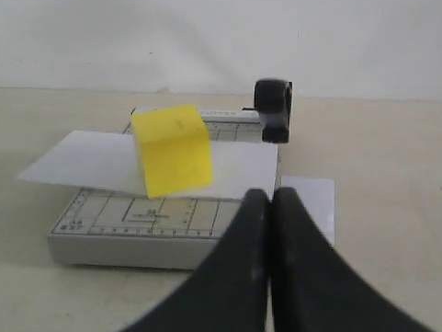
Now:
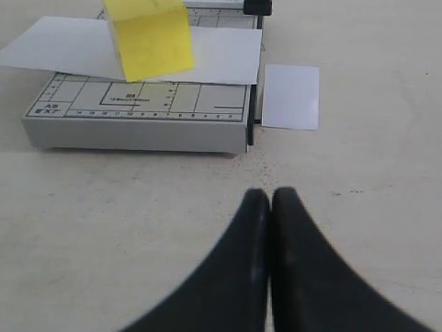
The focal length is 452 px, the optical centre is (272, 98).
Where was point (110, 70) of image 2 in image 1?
[133, 185]
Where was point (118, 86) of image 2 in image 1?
[139, 202]
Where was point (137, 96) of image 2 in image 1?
[157, 212]
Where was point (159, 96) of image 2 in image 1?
[179, 212]
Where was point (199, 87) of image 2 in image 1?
[217, 204]
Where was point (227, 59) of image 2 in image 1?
[244, 174]
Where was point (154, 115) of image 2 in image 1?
[174, 233]
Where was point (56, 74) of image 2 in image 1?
[82, 189]
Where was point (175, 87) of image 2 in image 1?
[194, 204]
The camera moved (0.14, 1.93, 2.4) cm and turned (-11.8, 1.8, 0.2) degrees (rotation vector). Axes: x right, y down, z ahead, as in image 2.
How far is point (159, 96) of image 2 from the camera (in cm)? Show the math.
In image 1: (179, 212)
Lens distortion: small
Corrected for the turn = (179, 212) rotated by (11.8, -1.8, -0.2) degrees = (167, 117)
Parallax in y = 117 - 96 = 21 px
Pixels from centre = 117 - 98 = 19 px
Depth = (focal length * move down - pixels from centre * move ahead) / parallax = (452 * 1.93 - 19 * 2.4) / 21 = (872.36 - 45.6) / 21 = 826.76 / 21 = 39.4 cm
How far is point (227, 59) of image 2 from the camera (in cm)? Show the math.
In image 1: (244, 174)
Lens distortion: small
Corrected for the turn = (244, 174) rotated by (11.8, -1.8, -0.2) degrees = (230, 80)
Parallax in y = 80 - 59 = 21 px
Pixels from centre = 80 - 98 = -18 px
Depth = (focal length * move down - pixels from centre * move ahead) / parallax = (452 * 1.93 - (-18) * 2.4) / 21 = (872.36 - (-43.2)) / 21 = 915.56 / 21 = 43.6 cm
